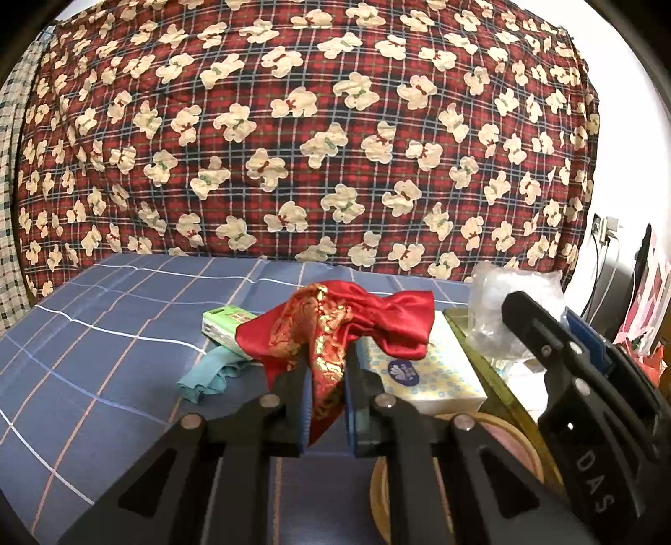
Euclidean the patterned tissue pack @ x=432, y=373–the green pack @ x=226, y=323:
18.8 centimetres
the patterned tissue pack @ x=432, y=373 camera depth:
17.3 centimetres
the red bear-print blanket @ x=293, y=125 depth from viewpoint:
35.7 centimetres
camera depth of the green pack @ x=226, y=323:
23.2 centimetres
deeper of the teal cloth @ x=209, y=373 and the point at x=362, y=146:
the point at x=362, y=146
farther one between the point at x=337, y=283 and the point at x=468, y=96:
the point at x=468, y=96
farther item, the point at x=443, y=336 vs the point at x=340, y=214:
the point at x=340, y=214
